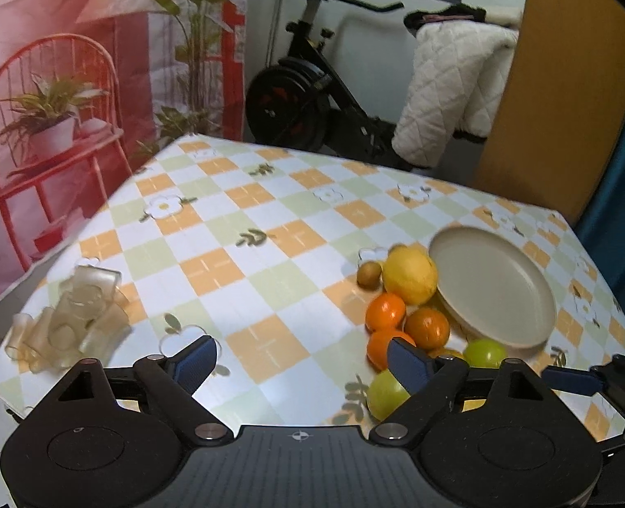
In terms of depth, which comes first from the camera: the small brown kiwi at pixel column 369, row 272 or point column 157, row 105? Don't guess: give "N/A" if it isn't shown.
The small brown kiwi at pixel column 369, row 272
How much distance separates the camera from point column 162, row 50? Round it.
69 cm
